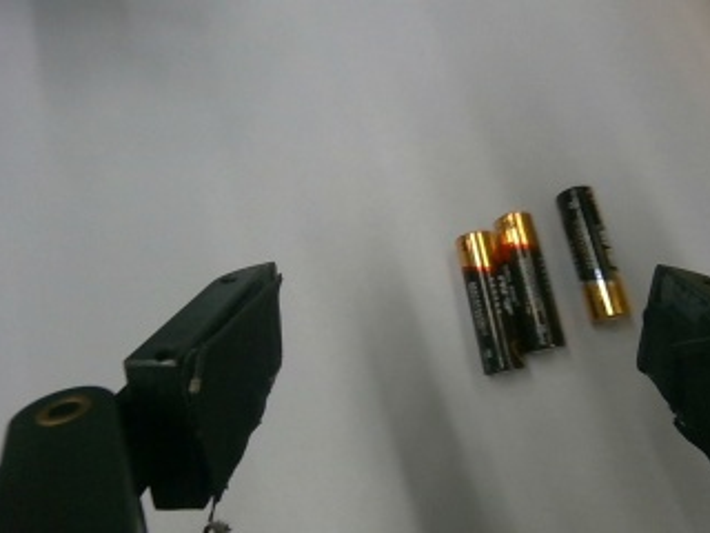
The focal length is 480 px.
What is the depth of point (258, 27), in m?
0.212
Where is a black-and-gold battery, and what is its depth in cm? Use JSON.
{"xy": [518, 243], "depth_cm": 16.9}
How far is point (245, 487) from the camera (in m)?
0.156
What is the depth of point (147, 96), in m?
0.201
